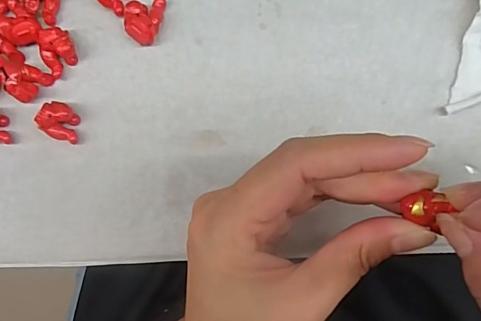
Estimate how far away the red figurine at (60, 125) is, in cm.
22.2
